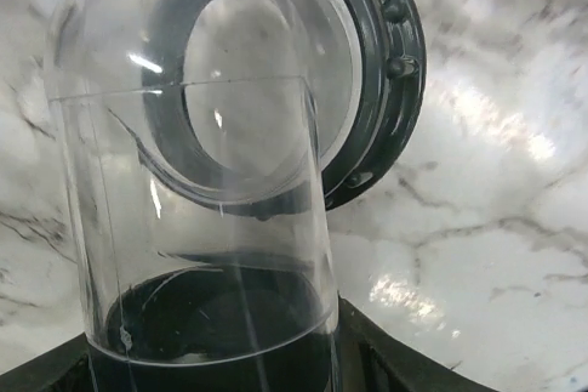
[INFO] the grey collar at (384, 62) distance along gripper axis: 5.1 cm
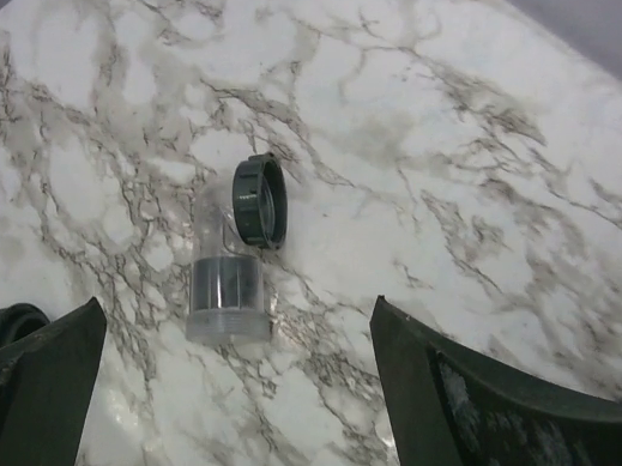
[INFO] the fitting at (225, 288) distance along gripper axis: 10.1 cm
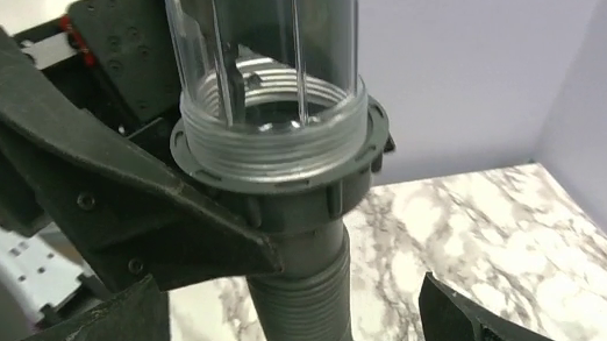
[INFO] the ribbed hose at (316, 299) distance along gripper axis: 1.5 cm
